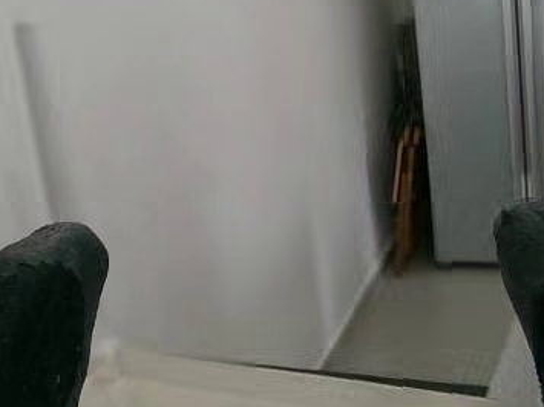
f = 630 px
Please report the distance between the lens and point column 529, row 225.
9.1cm

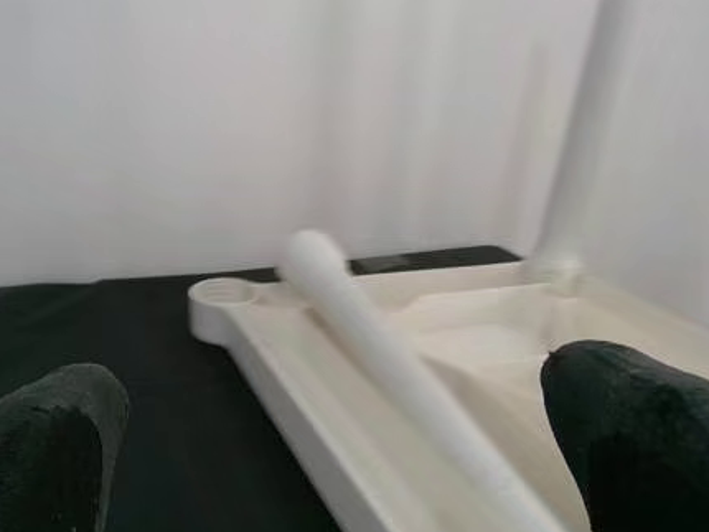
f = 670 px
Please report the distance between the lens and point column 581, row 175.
57.9cm

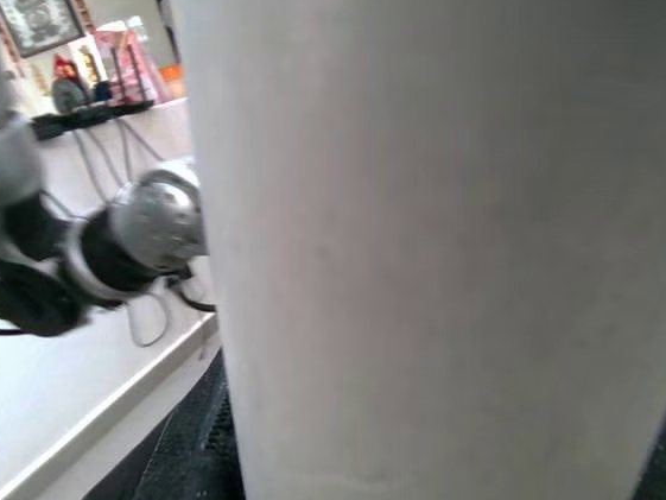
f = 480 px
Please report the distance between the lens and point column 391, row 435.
5.4cm

